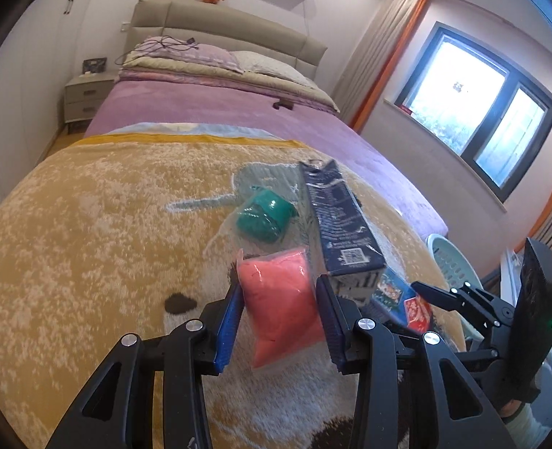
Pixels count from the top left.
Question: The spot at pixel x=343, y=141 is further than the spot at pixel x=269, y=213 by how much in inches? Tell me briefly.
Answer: The range offset of the spot at pixel x=343, y=141 beyond the spot at pixel x=269, y=213 is 40.7in.

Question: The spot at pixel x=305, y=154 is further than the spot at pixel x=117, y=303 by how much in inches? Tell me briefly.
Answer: The range offset of the spot at pixel x=305, y=154 beyond the spot at pixel x=117, y=303 is 8.5in.

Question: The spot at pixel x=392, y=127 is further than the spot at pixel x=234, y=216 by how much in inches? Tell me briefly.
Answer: The range offset of the spot at pixel x=392, y=127 beyond the spot at pixel x=234, y=216 is 67.1in.

